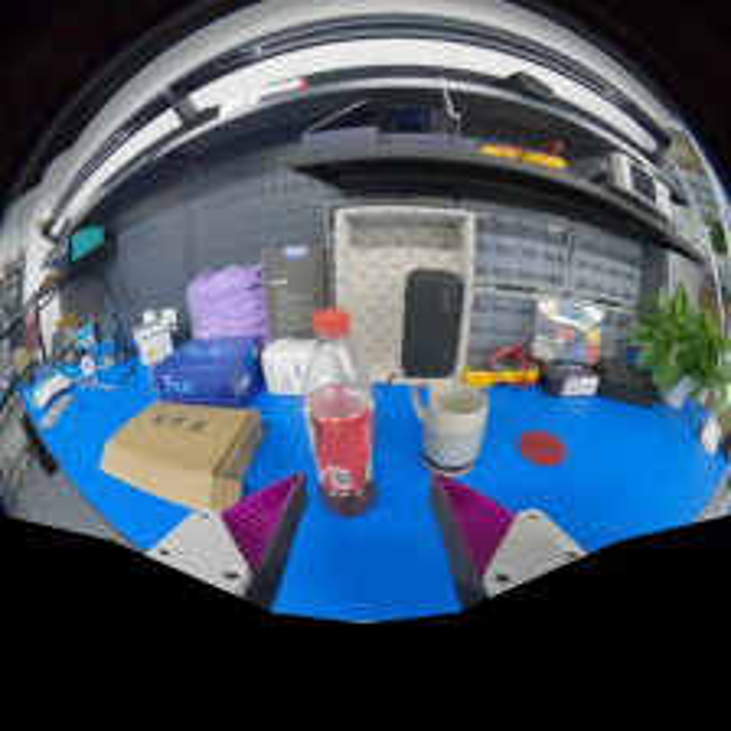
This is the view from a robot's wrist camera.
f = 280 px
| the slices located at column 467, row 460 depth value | not in this picture |
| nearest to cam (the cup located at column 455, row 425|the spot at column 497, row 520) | the spot at column 497, row 520 |
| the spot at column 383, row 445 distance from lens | 42.0 cm |
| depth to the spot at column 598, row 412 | 44.4 cm |
